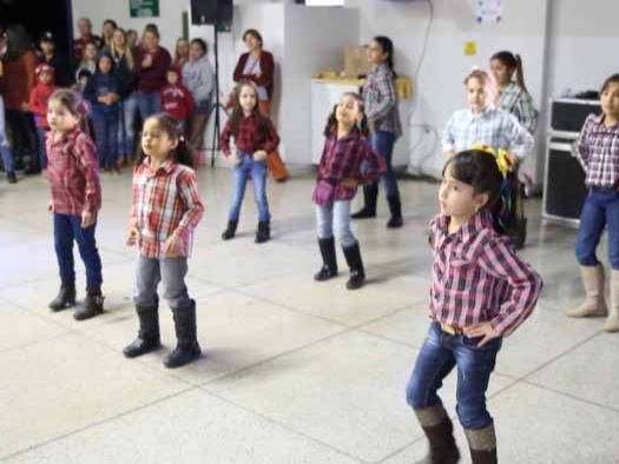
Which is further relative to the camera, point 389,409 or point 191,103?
point 191,103

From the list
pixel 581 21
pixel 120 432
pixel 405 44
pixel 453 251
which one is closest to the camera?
pixel 453 251

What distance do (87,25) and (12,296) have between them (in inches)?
283

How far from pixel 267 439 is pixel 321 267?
2.71 m

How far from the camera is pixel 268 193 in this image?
9.12 meters

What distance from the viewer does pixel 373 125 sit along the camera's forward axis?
7705 mm

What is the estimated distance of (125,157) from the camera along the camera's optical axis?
11.0m

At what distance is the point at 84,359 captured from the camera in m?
4.37

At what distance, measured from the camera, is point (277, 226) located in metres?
7.51

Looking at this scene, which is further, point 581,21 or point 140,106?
point 140,106

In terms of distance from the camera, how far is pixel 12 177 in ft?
31.4

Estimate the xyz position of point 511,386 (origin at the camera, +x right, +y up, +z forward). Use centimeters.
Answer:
(95, -73, 402)

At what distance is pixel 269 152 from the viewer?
6.84m

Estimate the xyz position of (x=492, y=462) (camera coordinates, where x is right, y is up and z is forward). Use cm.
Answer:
(63, -79, 291)

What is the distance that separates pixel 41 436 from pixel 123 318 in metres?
1.54

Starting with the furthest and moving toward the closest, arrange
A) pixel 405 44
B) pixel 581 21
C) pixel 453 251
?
pixel 405 44 → pixel 581 21 → pixel 453 251

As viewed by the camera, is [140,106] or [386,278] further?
[140,106]

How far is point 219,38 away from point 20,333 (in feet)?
21.7

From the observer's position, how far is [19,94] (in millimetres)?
10168

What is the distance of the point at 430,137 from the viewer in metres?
9.97

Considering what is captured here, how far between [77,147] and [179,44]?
20.7 feet

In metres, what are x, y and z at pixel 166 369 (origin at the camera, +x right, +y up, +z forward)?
(-0.71, -0.69, 4.25)

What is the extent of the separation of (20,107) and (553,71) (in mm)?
6190
